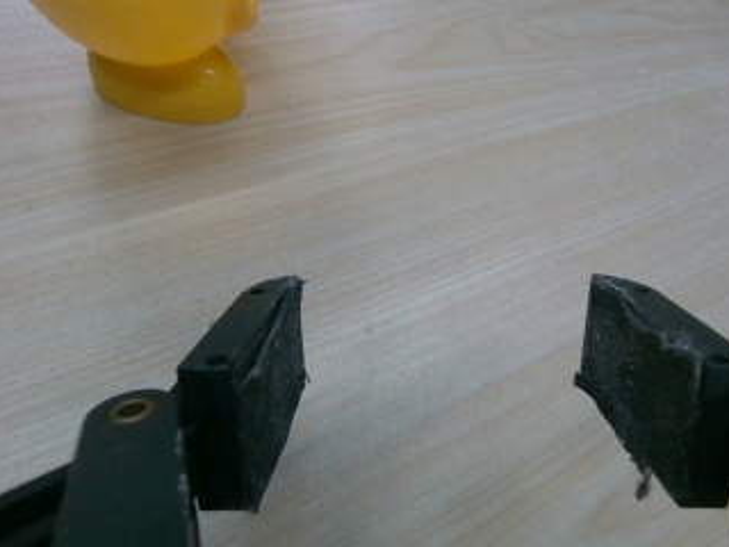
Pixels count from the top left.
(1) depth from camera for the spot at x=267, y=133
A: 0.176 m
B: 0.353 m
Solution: A
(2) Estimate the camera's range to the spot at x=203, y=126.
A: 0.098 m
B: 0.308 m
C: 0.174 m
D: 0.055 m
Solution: C
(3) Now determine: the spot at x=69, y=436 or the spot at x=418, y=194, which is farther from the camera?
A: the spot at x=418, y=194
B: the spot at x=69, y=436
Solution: A
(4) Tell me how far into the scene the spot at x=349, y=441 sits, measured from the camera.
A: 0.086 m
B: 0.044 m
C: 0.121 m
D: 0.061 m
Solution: C
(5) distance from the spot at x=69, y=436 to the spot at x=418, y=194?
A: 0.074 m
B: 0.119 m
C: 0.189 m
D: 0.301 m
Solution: B
